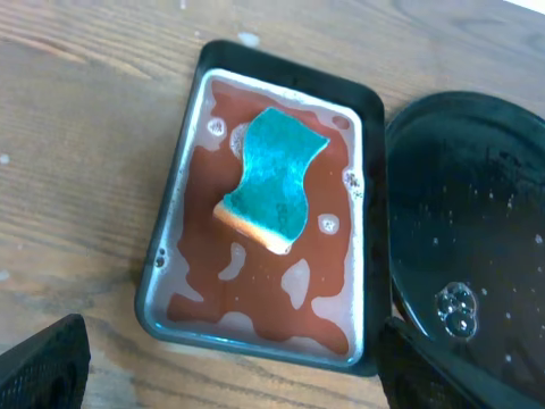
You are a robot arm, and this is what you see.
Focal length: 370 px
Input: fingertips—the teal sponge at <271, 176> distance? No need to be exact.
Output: Around 9 in, I'd say.
